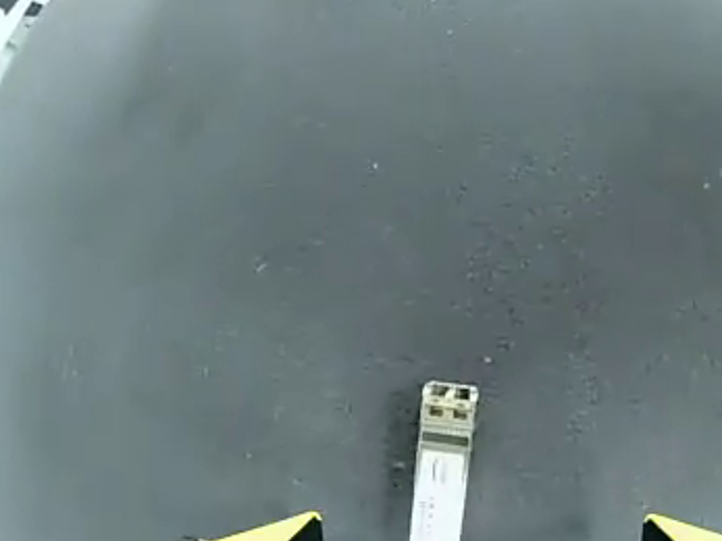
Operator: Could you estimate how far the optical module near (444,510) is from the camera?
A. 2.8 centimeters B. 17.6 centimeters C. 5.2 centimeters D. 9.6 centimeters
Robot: D. 9.6 centimeters
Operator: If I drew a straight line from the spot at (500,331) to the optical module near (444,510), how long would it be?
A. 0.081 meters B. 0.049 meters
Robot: B. 0.049 meters
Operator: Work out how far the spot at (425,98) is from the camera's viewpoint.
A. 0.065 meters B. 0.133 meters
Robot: B. 0.133 meters
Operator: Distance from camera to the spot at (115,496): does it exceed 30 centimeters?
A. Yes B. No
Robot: B. No
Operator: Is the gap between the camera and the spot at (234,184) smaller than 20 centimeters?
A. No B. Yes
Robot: B. Yes
